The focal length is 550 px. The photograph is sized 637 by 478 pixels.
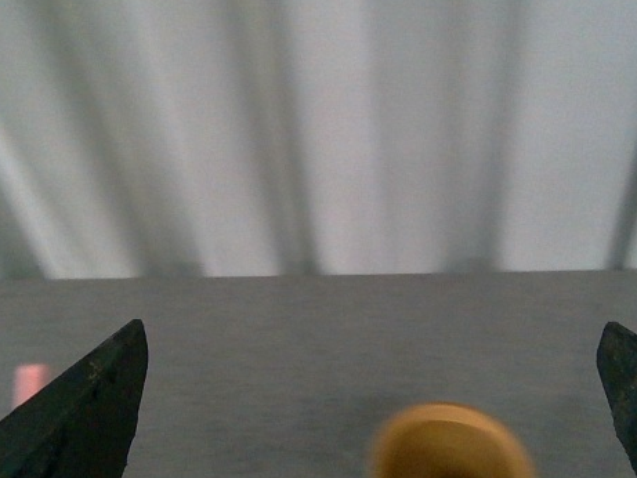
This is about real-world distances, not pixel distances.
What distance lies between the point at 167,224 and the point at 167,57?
0.771 feet

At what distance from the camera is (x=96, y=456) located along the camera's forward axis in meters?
0.08

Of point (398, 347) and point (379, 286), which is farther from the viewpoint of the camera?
point (379, 286)

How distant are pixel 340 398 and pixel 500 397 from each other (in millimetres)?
133

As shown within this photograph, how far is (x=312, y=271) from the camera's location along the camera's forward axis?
62.4 centimetres

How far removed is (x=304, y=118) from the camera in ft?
1.60

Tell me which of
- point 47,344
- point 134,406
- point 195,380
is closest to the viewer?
point 134,406

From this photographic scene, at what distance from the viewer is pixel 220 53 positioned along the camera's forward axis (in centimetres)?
44.7

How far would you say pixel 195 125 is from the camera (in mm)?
484

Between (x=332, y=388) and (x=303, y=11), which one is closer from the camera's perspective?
(x=303, y=11)

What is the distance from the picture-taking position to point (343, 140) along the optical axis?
0.48m

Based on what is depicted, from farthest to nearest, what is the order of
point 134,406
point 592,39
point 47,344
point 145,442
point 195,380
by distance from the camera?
point 47,344 > point 195,380 > point 145,442 > point 592,39 > point 134,406

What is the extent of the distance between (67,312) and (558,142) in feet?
1.71

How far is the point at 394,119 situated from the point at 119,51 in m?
0.26

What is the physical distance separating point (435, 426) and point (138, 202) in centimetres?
42.7

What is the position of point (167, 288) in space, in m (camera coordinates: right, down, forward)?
(-0.166, 0.054, 0.609)

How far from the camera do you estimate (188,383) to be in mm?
506

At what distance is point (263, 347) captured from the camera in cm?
53.0

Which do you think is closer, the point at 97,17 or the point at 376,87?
the point at 376,87

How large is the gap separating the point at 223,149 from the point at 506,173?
26.3cm

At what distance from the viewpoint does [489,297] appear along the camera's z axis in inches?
21.65

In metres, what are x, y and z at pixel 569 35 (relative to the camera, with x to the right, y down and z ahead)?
(0.191, -0.155, 0.410)

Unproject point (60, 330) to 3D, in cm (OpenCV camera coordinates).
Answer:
(-26.9, 9.6, 57.5)
